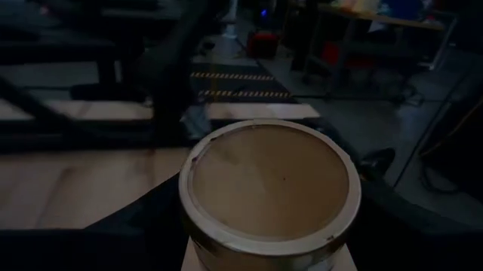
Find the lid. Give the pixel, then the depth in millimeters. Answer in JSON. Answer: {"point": [272, 181], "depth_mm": 94}
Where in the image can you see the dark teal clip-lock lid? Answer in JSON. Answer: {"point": null}
